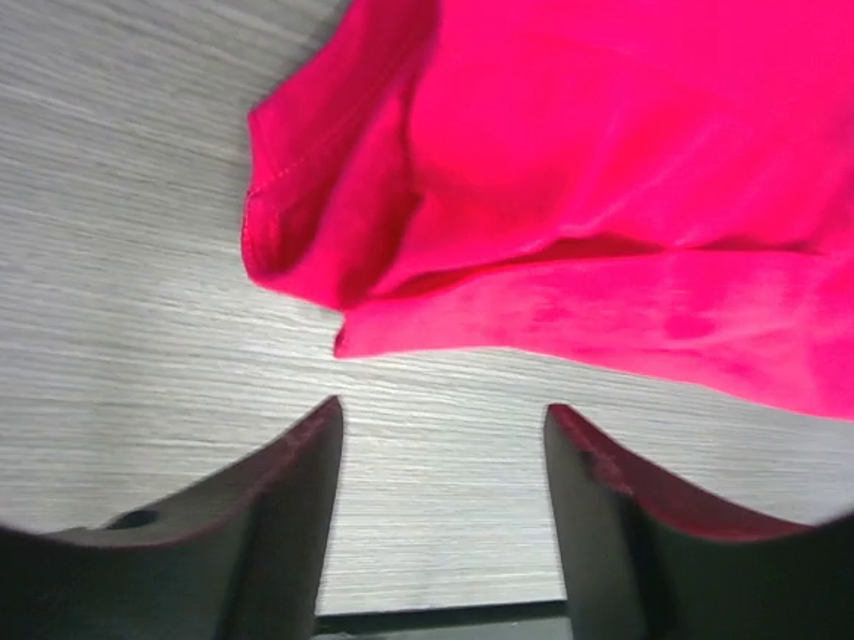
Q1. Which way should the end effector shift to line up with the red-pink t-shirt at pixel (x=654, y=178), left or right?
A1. right

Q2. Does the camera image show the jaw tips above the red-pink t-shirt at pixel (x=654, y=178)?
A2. no

